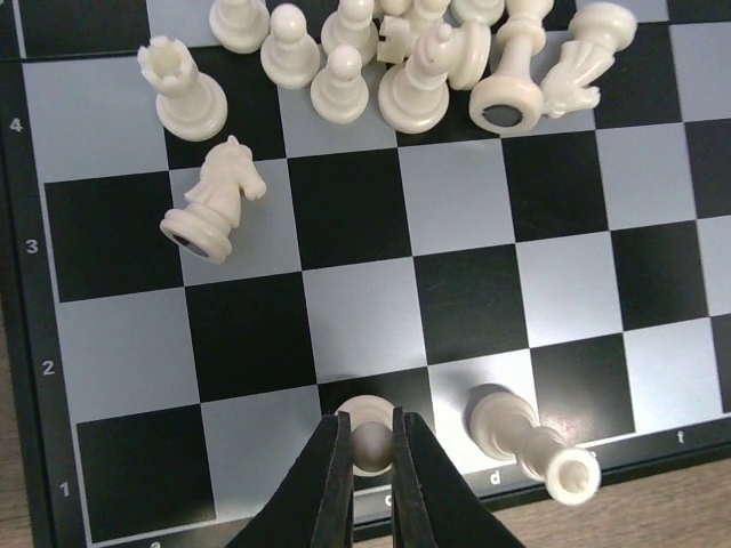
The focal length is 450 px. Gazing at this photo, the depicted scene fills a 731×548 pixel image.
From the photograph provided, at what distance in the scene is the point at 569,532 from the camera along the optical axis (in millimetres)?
152

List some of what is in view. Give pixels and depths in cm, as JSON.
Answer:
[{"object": "white rook", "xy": [184, 89], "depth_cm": 9.8}, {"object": "white knight", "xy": [211, 202], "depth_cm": 11.0}]

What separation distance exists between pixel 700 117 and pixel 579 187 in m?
0.050

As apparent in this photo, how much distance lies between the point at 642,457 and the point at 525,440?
5.9 cm

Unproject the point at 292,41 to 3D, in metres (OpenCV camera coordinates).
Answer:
(-0.018, -0.056, 0.106)

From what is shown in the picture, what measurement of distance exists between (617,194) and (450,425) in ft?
0.287

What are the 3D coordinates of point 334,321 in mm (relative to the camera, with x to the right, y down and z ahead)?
(-10, 12, 125)

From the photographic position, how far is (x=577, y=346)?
13.5 centimetres

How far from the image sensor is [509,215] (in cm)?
13.3

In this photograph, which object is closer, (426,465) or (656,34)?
(426,465)

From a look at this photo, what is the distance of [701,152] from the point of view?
0.143 meters

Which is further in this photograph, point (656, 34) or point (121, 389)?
point (656, 34)

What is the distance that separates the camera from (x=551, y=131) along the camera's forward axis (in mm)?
135

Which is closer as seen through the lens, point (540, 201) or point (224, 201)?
point (224, 201)

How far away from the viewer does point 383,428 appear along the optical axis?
0.285 ft

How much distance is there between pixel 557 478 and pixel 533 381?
0.043m

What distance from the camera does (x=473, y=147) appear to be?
0.132m

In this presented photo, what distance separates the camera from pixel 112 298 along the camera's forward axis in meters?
0.117
